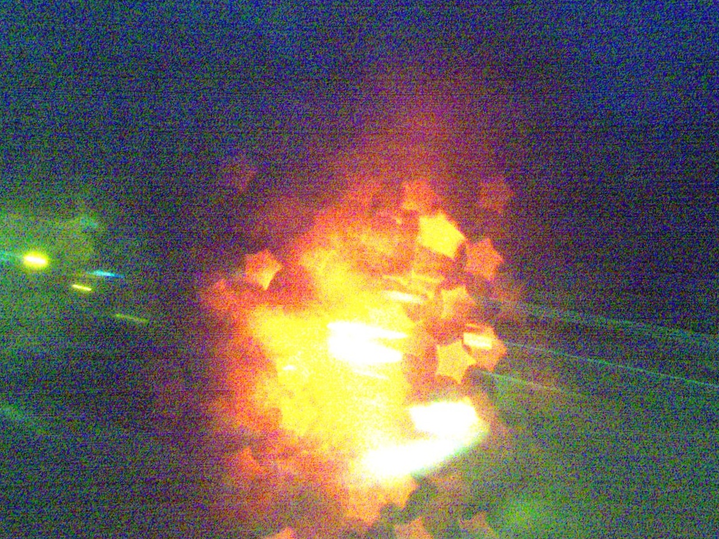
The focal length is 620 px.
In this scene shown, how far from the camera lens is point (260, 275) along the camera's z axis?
347cm

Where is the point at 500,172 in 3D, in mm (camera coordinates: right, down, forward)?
(8087, -5405, 35030)

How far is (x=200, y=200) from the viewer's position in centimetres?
4311

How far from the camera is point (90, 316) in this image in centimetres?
387

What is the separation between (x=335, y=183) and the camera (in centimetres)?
4511

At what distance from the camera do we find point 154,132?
215 ft

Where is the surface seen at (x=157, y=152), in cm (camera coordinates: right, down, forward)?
(-2122, -1189, 6547)

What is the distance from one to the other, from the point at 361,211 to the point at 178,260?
43.7m

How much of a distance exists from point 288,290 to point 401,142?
4207 centimetres

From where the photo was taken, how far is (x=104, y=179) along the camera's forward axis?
170 ft

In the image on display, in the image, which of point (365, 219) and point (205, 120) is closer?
point (205, 120)

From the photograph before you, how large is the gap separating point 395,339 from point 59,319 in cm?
239

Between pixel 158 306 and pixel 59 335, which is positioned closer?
pixel 158 306

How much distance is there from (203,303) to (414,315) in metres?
1.35

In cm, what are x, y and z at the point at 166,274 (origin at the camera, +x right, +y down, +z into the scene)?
(-117, 3, 379)

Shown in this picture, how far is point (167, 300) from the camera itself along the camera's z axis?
3.83m

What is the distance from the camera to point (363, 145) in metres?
46.9

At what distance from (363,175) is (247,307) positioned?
4417 cm

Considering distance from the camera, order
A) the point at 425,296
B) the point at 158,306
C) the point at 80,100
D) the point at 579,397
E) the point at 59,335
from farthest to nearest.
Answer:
the point at 80,100
the point at 579,397
the point at 59,335
the point at 158,306
the point at 425,296

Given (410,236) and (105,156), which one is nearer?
(410,236)

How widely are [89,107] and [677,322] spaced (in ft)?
161

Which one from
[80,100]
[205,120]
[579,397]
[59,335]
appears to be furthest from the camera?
[80,100]

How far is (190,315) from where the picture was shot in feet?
11.8
